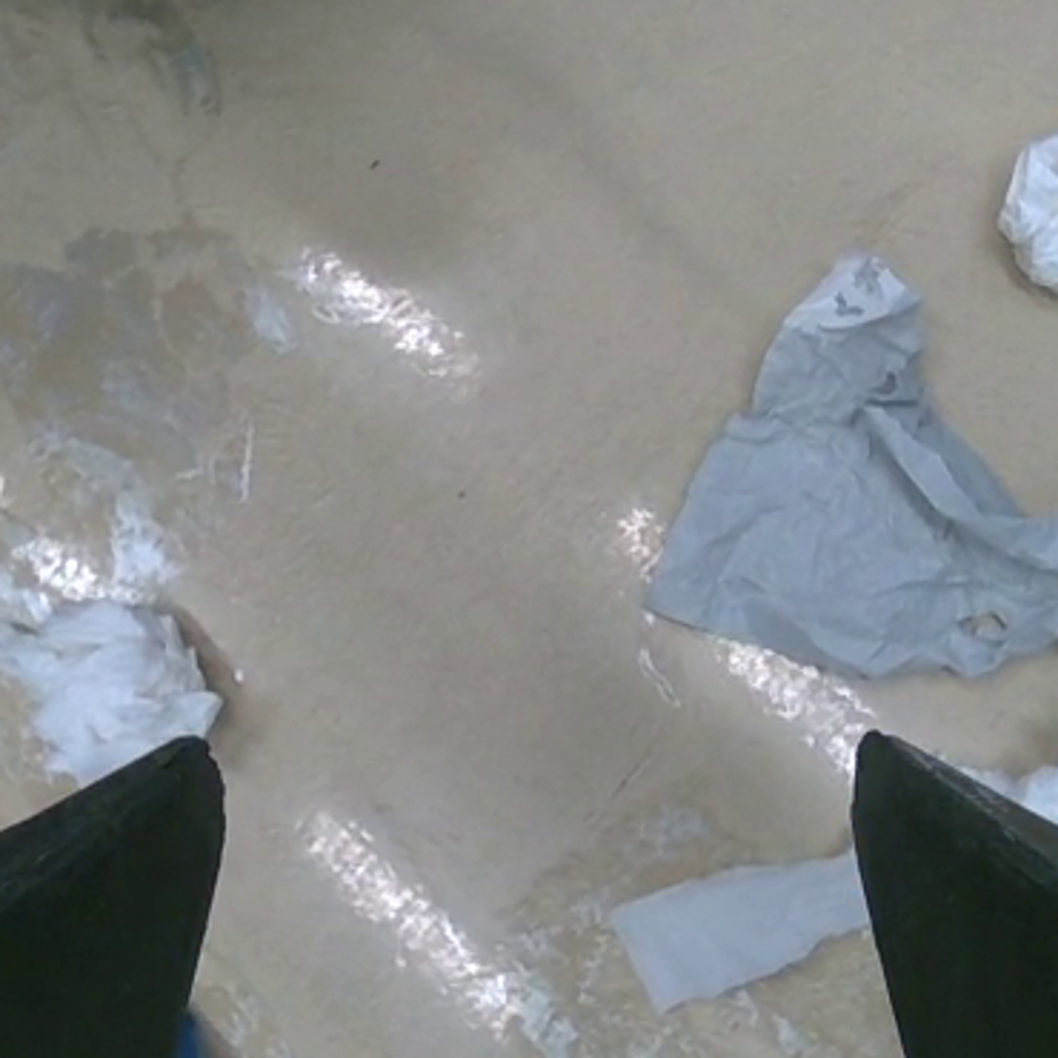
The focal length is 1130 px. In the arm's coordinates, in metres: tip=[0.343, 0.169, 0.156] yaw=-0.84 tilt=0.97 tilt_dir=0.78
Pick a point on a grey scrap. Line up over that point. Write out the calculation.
Grey scrap: pixel (844, 536)
Spot straight below the gripper: (581, 746)
Gap right in the image: about 0.066 m
Gap up in the image: about 0.053 m
Image right, in the arm's axes = (cos(yaw), sin(yaw)) = (cos(-0.84), sin(-0.84)) = (0.667, -0.745)
Image up, in the arm's axes = (-sin(yaw), cos(yaw)) = (0.745, 0.667)
Move = gap right * image right + gap up * image up = 0.066 * (0.667, -0.745) + 0.053 * (0.745, 0.667) = (0.084, -0.014) m
Target = tip + move = (0.343, 0.169) + (0.084, -0.014) = (0.427, 0.155) m
Length of the move = sqrt(0.084^2 + (-0.014)^2) = 0.085 m
Already lined up (within 0.02 m)? 0.085 >= 0.02, so no
